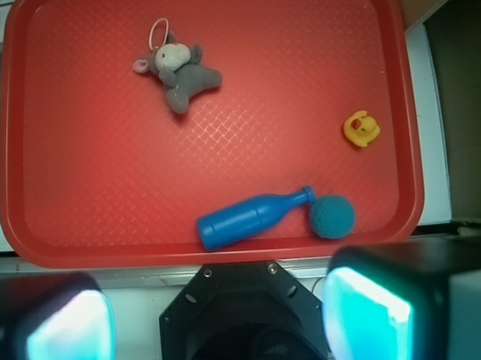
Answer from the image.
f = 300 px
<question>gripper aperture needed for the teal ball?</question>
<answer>~4.1 centimetres</answer>
